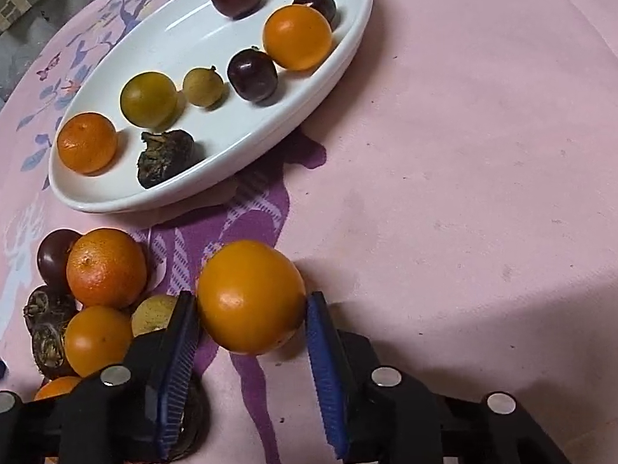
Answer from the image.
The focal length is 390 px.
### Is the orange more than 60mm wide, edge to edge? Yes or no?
No

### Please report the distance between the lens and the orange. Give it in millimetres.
112mm

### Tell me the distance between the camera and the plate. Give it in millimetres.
163mm

